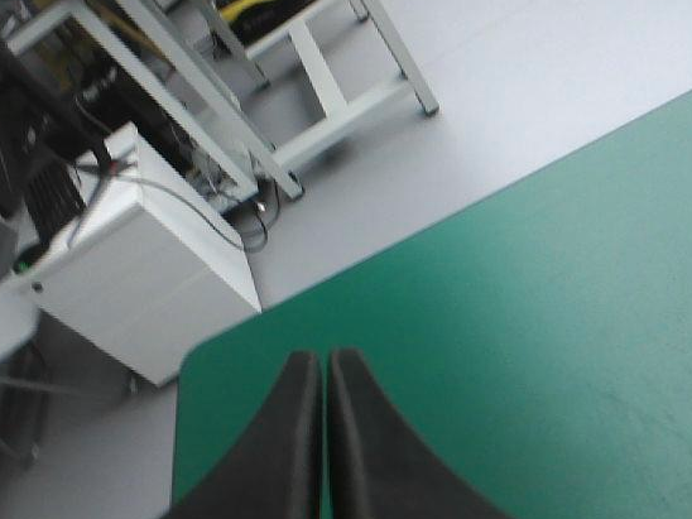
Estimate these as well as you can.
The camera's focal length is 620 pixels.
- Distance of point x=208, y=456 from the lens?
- around 55.6 centimeters
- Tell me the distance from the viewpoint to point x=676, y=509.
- around 38.6 centimeters
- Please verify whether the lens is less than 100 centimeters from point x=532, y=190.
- yes
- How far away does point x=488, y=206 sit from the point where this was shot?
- around 57.9 centimeters
